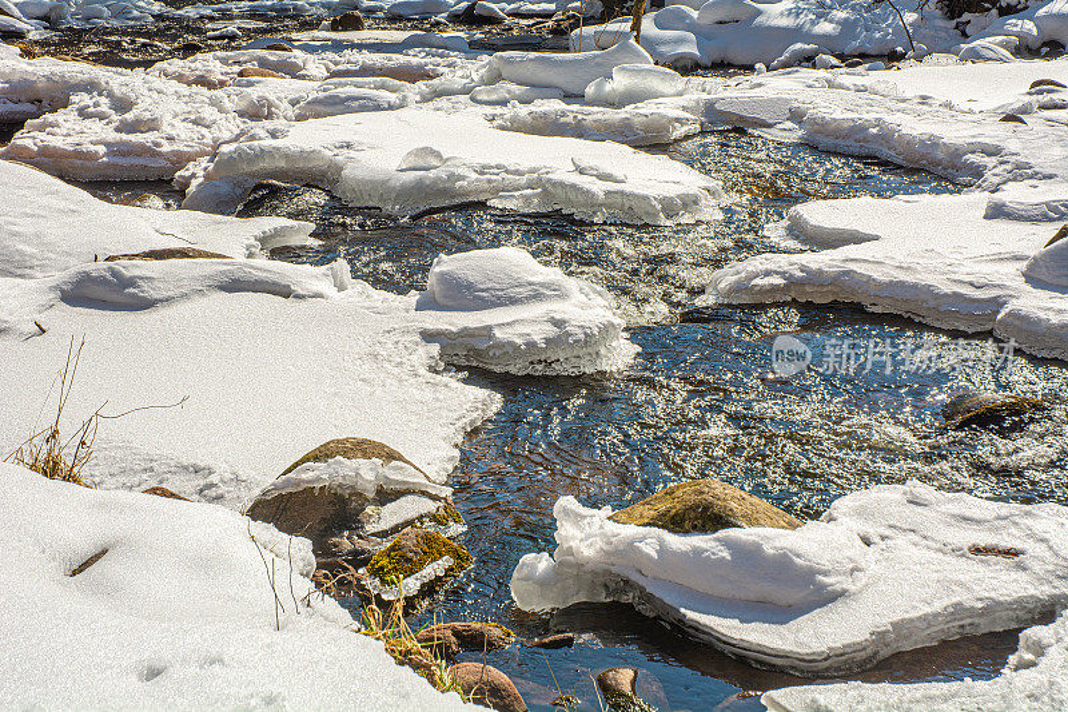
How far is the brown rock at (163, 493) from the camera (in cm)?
321.5
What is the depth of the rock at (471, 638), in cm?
275.2
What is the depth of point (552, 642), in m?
2.779
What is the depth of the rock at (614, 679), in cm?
257.0
